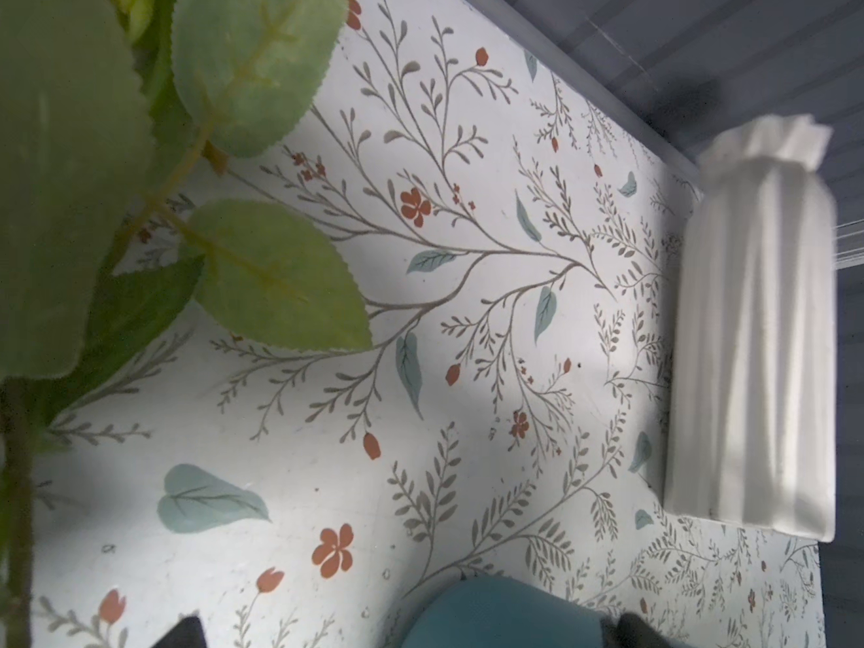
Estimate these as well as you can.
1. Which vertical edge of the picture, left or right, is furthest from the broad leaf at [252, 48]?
right
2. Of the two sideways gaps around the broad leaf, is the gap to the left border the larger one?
no
